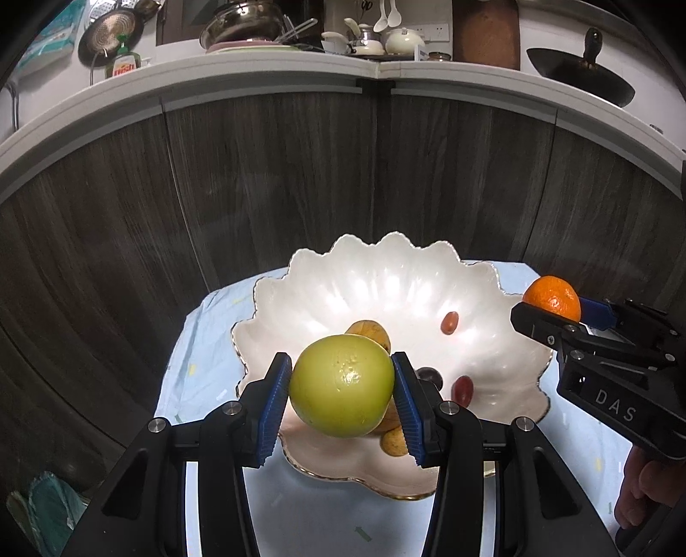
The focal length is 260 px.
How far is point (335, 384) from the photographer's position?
0.297 feet

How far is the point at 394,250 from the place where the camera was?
31.5 centimetres

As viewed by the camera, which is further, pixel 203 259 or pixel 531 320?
pixel 203 259

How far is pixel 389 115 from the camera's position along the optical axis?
47.1 centimetres

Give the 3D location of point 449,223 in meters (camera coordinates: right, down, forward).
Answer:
(0.229, -0.145, 0.509)

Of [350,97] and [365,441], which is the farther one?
[350,97]

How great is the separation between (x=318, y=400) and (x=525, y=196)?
0.476 metres

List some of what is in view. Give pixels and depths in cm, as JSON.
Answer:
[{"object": "small table", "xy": [206, 343], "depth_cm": 26.8}, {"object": "big white bowl", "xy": [386, 274], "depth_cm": 31.5}, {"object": "green apple", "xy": [342, 386], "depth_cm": 9.1}]

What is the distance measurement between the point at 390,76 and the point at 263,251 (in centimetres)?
44.5

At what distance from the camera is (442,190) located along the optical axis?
481mm

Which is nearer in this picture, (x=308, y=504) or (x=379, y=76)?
(x=308, y=504)

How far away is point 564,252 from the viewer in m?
0.342

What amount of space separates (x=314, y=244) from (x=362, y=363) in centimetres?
49.0

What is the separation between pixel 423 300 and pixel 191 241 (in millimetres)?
349

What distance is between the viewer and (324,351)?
0.330 feet

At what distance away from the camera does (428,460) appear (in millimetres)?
61

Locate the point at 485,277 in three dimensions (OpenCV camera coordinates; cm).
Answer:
(16.4, -1.7, 26.7)

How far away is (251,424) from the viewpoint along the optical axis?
6.8cm
